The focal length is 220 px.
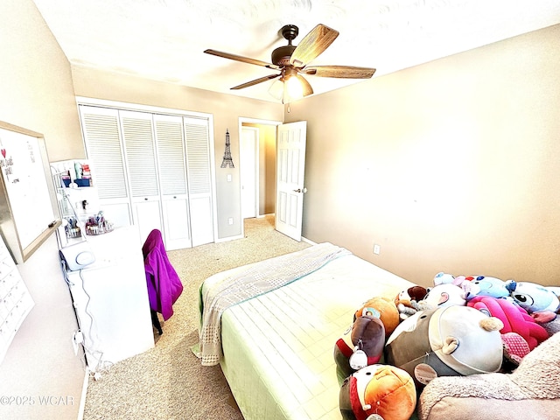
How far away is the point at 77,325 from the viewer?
140 cm

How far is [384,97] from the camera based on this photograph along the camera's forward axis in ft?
8.11

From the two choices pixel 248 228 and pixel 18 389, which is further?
pixel 248 228

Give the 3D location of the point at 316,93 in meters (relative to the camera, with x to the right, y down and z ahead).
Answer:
(0.54, -1.72, 3.21)

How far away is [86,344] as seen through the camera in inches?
56.6

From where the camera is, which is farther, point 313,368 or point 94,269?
point 94,269

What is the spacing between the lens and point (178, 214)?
130 inches

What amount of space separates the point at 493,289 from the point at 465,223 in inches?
46.4

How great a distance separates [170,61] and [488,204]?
10.8ft

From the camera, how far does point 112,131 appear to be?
2.70m

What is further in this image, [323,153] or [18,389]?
[323,153]

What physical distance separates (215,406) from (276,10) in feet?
8.26

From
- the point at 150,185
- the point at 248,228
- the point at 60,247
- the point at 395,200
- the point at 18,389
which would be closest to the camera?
the point at 18,389

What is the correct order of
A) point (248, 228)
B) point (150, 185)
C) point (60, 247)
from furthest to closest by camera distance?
point (248, 228) > point (150, 185) > point (60, 247)

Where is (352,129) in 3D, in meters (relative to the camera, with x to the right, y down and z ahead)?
(0.95, -1.07, 2.86)

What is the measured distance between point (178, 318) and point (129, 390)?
63 centimetres

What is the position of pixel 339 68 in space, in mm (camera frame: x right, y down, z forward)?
(460, -1085, 1667)

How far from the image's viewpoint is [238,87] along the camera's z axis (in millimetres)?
2102

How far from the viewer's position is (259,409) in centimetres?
94

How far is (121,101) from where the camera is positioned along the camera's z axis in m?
2.64

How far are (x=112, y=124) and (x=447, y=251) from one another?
13.3 ft

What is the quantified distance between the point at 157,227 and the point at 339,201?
2691mm

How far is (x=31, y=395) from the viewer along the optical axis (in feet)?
2.58
